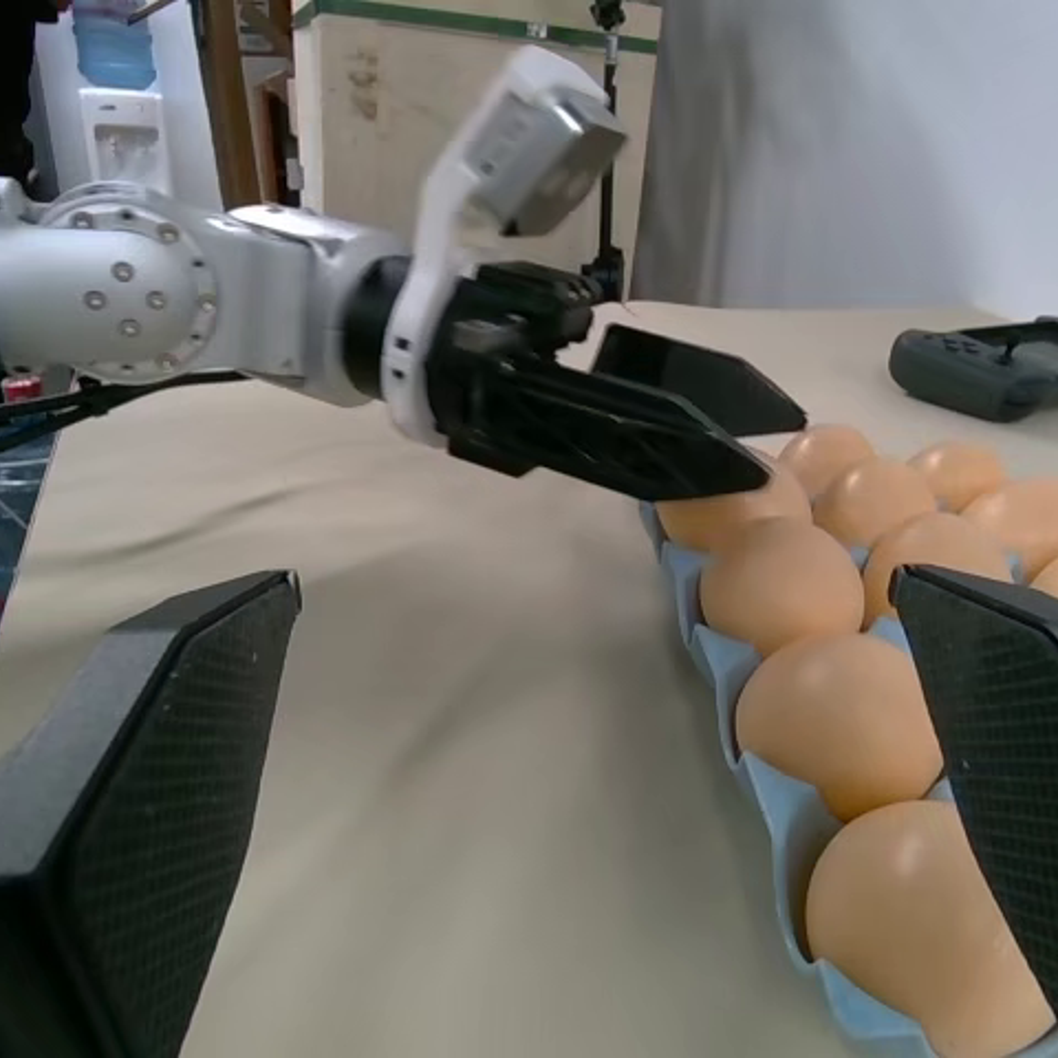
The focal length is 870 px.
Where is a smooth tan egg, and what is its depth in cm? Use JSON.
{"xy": [781, 585], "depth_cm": 22.2}
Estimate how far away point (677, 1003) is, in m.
0.16
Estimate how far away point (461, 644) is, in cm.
26.8
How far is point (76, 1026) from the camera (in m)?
0.06
